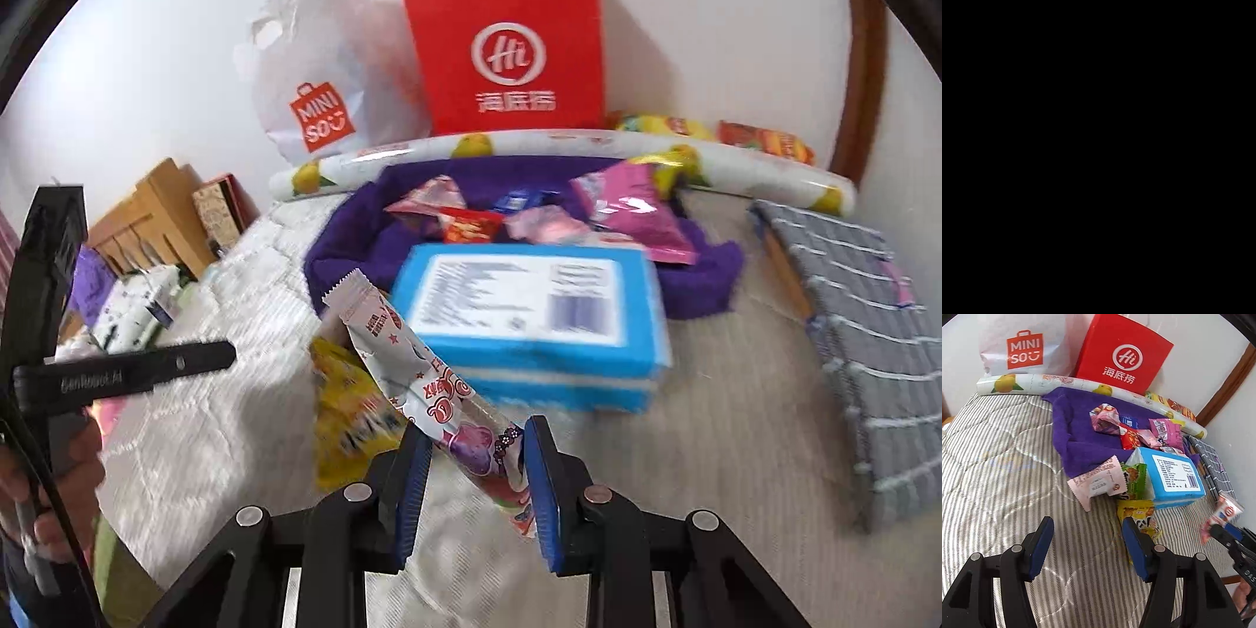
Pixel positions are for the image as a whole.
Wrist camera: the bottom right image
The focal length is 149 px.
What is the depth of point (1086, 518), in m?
0.195
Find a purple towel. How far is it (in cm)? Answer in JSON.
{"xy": [1071, 420], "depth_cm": 28.5}
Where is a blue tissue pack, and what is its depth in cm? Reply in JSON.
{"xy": [1173, 476], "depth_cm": 20.7}
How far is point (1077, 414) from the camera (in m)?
0.303
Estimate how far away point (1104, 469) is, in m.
0.199
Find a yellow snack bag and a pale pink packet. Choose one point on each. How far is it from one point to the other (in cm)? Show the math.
Yellow snack bag: at (1139, 515), depth ≈ 16.5 cm
Pale pink packet: at (1095, 481), depth ≈ 19.4 cm
Difference in the image plane ≈ 6.4 cm
Depth difference = 19.4 − 16.5 = 2.9 cm
Total distance = √(difference in the image plane² + depth difference²) = √(6.4² + 2.9²) = 7.0 cm
